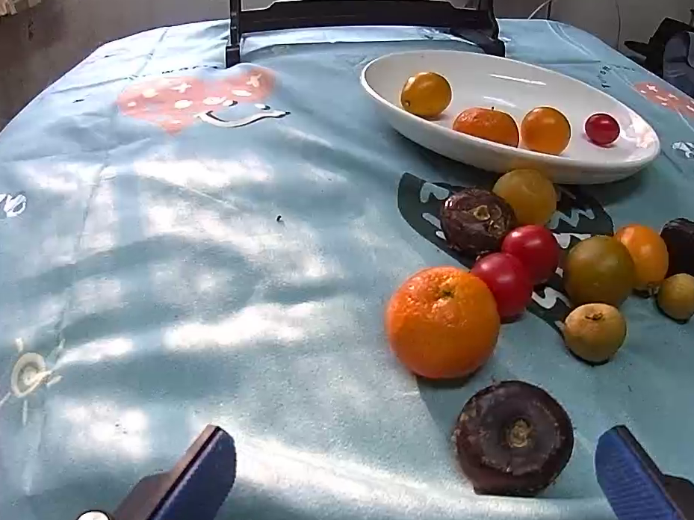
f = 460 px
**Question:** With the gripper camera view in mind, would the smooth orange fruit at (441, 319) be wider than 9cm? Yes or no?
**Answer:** No.

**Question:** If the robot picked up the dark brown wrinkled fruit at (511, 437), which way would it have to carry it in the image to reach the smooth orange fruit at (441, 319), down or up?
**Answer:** Up.

